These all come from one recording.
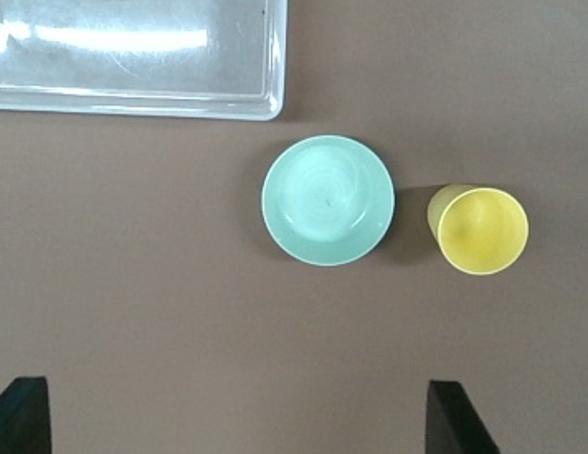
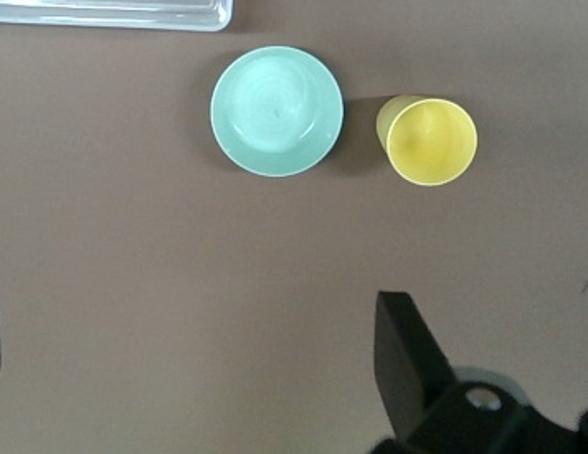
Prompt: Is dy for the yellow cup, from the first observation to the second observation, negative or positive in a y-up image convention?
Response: positive

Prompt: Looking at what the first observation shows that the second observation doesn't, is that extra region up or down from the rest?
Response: up

